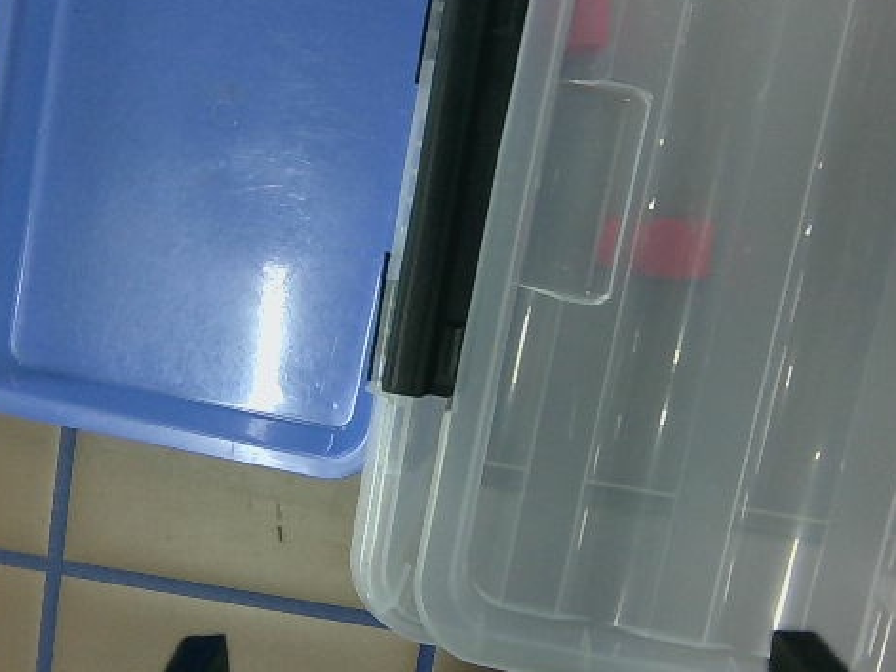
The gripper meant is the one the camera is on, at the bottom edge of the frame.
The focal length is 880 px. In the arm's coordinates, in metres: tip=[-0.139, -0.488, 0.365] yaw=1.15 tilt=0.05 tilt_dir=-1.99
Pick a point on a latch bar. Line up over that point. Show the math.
Latch bar: at (449, 189)
Going straight down, the gripper lands at: (487, 356)
Error right in the image: about -0.015 m
Error up in the image: about 0.091 m
Image right, in the arm's axes = (cos(yaw), sin(yaw)) = (cos(1.15), sin(1.15)) = (0.408, 0.913)
Image up, in the arm's axes = (-sin(yaw), cos(yaw)) = (-0.913, 0.408)
Move = error right * image right + error up * image up = -0.015 * (0.408, 0.913) + 0.091 * (-0.913, 0.408) = (-0.089, 0.023) m
Target = tip + move = (-0.139, -0.488) + (-0.089, 0.023) = (-0.228, -0.465) m
Distance to move = sqrt((-0.089)^2 + 0.023^2) = 0.092 m
Lined up to begin with (within 0.02 m)? 0.092 >= 0.02, so no
